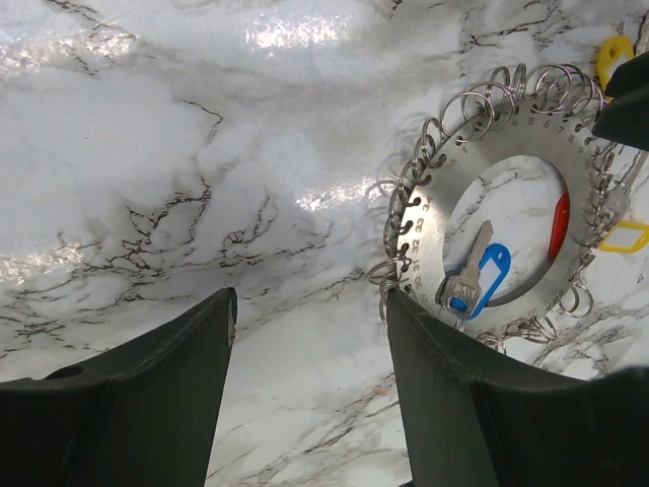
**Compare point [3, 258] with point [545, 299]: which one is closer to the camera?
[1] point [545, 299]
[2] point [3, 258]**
2

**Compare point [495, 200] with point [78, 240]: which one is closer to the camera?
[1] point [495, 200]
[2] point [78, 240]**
2

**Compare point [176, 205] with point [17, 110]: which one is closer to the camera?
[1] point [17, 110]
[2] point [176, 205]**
1

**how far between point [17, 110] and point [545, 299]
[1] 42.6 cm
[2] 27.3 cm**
2

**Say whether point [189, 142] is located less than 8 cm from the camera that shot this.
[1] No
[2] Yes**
1

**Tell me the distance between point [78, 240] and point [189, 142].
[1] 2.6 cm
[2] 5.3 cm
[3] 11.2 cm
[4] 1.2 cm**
2

